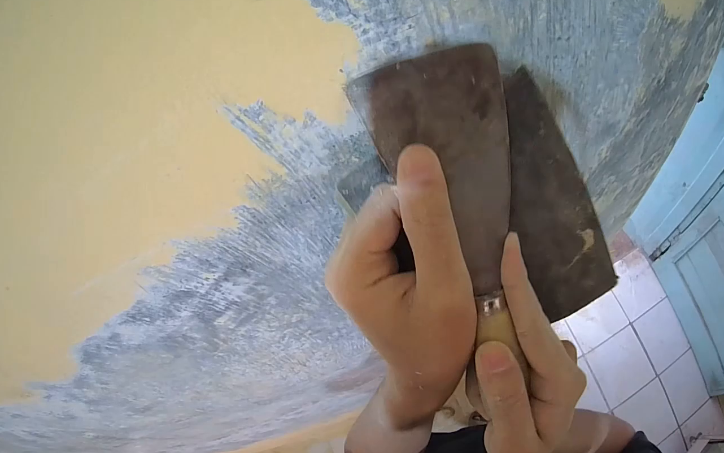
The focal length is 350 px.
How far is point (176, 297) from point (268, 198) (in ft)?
0.37

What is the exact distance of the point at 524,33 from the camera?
0.497ft

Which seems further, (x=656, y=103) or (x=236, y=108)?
(x=656, y=103)

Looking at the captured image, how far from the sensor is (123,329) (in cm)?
22.7

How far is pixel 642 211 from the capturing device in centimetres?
139.4

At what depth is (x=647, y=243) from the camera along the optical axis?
53.79 inches

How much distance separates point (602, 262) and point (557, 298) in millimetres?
36

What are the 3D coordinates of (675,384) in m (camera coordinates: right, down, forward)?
(1.485, 0.698, 1.003)

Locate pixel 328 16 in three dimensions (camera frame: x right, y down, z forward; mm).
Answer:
(-15, -84, 120)

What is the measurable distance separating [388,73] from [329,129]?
0.138ft

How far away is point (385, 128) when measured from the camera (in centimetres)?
15.4

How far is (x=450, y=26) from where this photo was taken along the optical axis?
5.50 inches

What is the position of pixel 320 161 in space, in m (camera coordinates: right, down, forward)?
(-0.022, -0.035, 0.184)

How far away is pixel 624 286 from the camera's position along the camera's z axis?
4.350 ft

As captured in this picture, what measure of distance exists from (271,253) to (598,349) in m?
1.59

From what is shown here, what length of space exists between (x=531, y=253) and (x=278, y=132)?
142 mm

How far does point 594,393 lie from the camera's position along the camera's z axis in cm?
114.2

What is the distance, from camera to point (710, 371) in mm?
910

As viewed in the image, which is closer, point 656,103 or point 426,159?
point 426,159

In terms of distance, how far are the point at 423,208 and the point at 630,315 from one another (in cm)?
169.9
